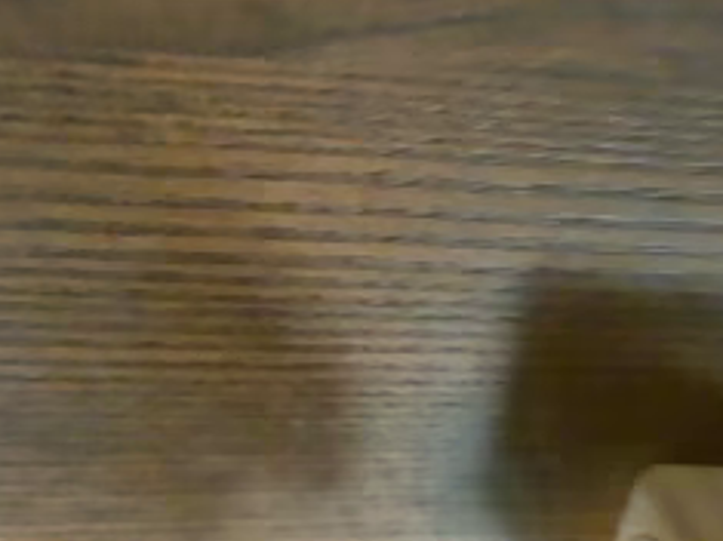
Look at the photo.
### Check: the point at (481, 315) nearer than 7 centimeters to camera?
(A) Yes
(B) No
B

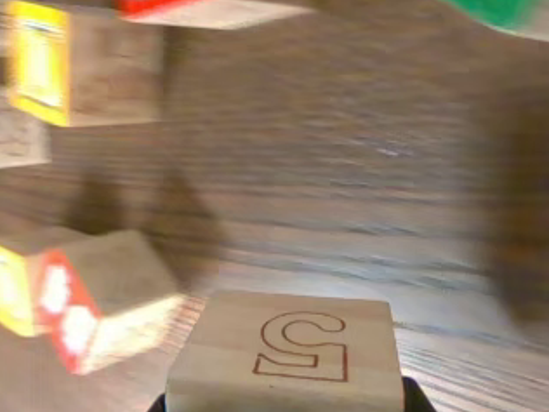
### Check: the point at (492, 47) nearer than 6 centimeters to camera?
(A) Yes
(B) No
B

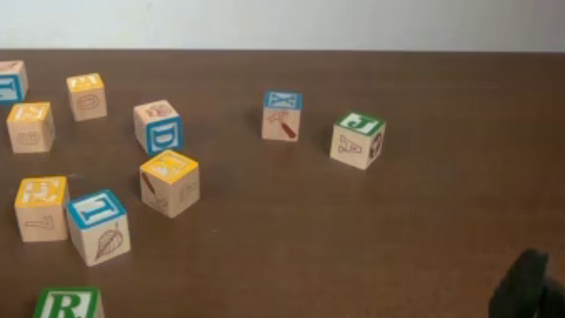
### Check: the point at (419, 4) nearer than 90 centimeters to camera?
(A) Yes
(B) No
A

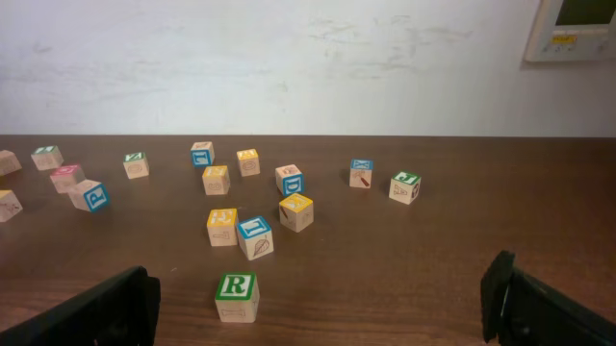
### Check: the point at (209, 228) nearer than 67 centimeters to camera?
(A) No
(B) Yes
B

